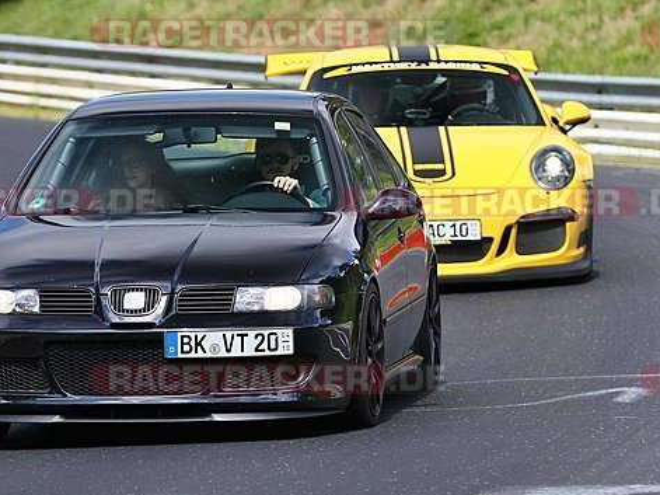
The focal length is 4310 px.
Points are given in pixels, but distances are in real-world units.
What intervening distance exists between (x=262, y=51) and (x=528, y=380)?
54233 mm

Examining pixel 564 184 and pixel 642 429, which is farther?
pixel 564 184

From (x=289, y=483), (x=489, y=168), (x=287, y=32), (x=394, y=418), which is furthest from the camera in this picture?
(x=287, y=32)

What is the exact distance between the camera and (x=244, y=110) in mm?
18855

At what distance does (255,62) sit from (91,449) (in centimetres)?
3863

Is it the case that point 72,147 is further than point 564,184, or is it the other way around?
point 564,184

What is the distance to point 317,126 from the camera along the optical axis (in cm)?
1884

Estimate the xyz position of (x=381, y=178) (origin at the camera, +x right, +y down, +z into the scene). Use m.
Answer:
(0.24, -0.32, 20.00)

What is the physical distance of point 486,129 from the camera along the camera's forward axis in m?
27.7

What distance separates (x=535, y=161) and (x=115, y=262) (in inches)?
417

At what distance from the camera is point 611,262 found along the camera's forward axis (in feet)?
96.8

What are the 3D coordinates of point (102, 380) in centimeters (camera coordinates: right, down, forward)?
(-85, 50, 1619)

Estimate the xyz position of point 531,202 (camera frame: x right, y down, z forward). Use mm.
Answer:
(1241, -276, 26520)

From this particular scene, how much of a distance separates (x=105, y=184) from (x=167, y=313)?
8.34ft

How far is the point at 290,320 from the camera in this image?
53.3ft

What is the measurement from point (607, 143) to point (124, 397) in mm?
33306

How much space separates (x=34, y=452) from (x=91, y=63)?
141ft

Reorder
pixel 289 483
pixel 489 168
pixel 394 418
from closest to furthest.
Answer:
1. pixel 289 483
2. pixel 394 418
3. pixel 489 168

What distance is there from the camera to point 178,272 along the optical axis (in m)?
16.3

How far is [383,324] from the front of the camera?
17599 millimetres

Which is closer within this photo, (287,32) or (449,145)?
(449,145)

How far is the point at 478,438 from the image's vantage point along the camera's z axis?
16.7m

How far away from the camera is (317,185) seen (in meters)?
18.4
